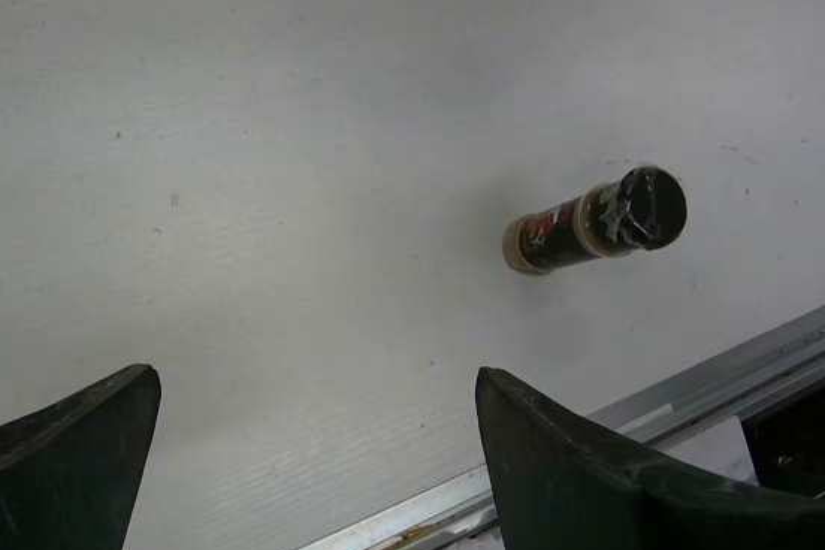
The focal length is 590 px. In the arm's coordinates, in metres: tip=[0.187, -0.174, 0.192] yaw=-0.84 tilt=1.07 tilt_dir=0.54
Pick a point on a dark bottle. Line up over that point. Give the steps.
Dark bottle: at (631, 214)
Going straight down, the gripper lands at: (219, 393)
Offset right in the image ≈ 0.176 m
Offset up in the image ≈ 0.084 m
Image right, in the arm's axes = (cos(yaw), sin(yaw)) = (cos(-0.84), sin(-0.84)) = (0.667, -0.745)
Image up, in the arm's axes = (-sin(yaw), cos(yaw)) = (0.745, 0.667)
Move = offset right * image right + offset up * image up = 0.176 * (0.667, -0.745) + 0.084 * (0.745, 0.667) = (0.180, -0.075) m
Goal = tip + move = (0.187, -0.174) + (0.180, -0.075) = (0.367, -0.249) m
Distance to move = sqrt(0.180^2 + (-0.075)^2) = 0.195 m
Lined up already (within 0.02 m)? 0.195 >= 0.02, so no
